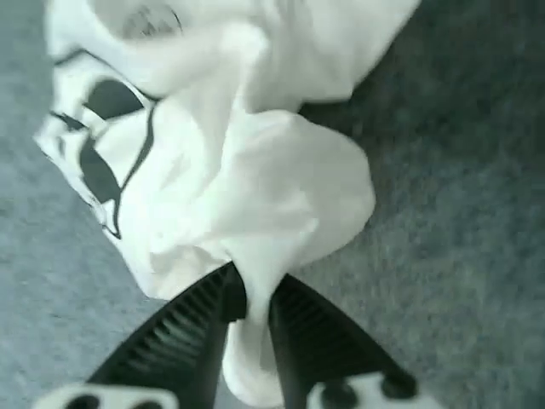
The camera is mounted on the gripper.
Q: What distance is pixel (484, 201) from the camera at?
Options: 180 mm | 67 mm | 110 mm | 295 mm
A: 180 mm
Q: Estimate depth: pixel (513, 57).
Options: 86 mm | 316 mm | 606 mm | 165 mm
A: 165 mm
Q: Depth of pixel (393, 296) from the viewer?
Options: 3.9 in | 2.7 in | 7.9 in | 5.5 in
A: 7.9 in
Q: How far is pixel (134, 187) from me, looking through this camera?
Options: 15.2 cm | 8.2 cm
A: 15.2 cm
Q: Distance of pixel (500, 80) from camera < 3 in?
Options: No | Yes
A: No
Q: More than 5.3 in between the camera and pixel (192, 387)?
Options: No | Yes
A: No
